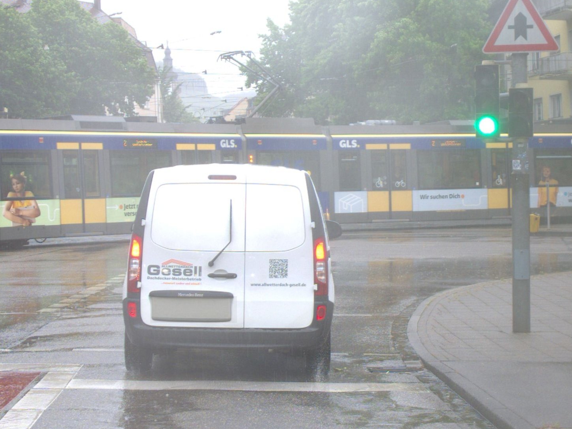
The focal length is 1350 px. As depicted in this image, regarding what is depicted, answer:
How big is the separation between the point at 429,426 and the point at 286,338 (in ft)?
6.29

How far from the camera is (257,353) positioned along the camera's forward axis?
10629 millimetres

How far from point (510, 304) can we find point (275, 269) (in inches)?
319

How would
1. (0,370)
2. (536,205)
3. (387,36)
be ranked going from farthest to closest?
(387,36)
(536,205)
(0,370)

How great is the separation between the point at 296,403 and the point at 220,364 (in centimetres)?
84

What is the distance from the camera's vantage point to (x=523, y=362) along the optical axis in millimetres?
12204

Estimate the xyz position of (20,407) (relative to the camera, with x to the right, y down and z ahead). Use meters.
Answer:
(-1.89, 1.36, 9.57)

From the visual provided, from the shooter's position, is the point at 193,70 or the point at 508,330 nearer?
the point at 193,70

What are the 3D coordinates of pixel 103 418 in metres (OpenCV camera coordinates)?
(-1.35, 1.50, 9.98)

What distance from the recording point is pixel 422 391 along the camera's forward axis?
34.9 feet

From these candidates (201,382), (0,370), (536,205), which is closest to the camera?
(201,382)

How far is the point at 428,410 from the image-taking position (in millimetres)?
9948

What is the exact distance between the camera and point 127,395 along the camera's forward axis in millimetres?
10502

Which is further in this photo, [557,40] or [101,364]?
[557,40]

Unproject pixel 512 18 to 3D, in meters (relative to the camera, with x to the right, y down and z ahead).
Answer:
(2.45, -2.11, 14.68)

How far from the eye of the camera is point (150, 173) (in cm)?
1075

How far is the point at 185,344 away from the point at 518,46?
601cm

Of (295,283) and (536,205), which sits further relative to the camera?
(536,205)

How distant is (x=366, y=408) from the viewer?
1045cm

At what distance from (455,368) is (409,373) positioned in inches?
15.7

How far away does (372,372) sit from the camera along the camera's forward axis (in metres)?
11.8

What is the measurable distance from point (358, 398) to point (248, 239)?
1.51 meters

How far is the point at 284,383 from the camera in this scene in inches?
420
